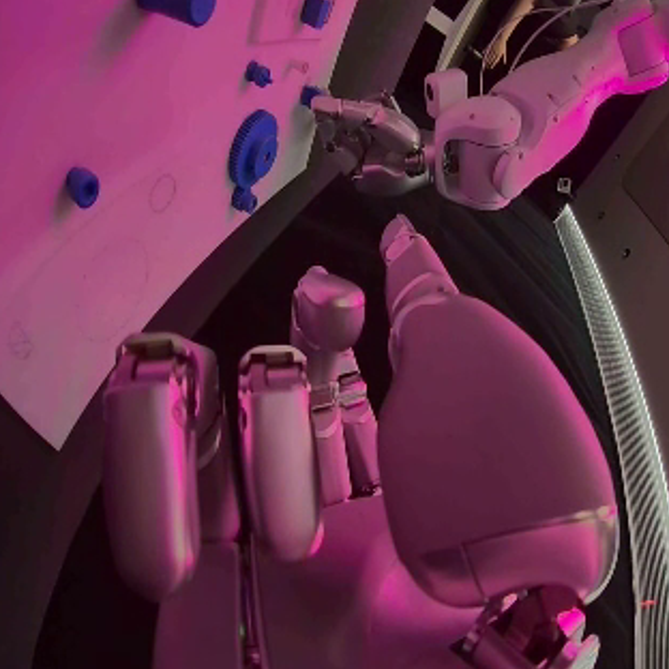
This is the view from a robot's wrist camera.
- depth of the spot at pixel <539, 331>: 125.9 cm
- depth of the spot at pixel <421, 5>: 44.8 cm
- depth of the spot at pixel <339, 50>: 30.4 cm
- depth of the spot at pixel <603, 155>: 197.7 cm
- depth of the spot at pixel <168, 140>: 16.4 cm
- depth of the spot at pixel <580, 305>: 179.2 cm
